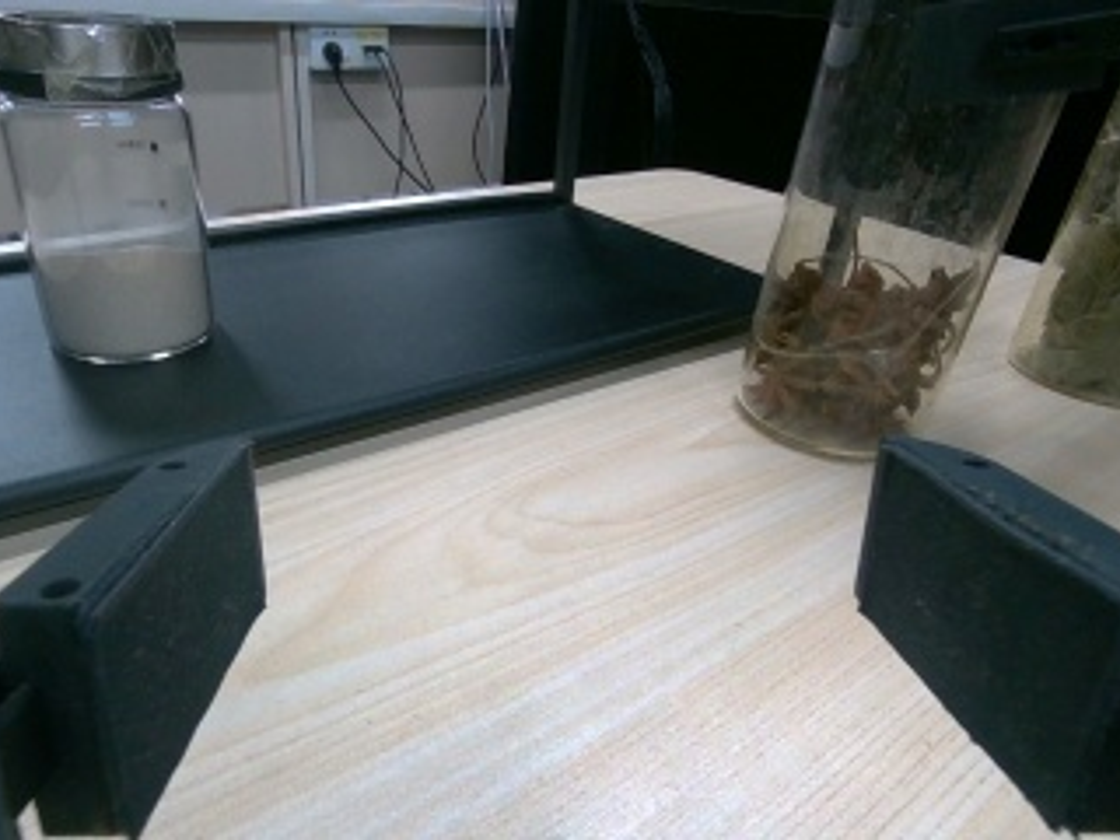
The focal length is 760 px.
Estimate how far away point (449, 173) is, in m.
1.81
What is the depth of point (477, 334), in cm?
30.7
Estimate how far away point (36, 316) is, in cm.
29.5
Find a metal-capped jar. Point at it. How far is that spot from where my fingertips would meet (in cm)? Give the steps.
Where the fingertips would meet: pixel (564, 470), depth ~ 11.4 cm
Metal-capped jar: pixel (106, 194), depth ~ 23.5 cm
Forward = object depth - fingertip depth = 23.5 - 11.4 = 12.1 cm
Right of the fingertips ~ -13.2 cm
Down from the fingertips ~ -7.8 cm
Total distance = sqrt(forward**2 + right**2 + down**2) = sqrt(12.1**2 + (-13.2)**2 + (-7.8)**2) = 19.5 cm
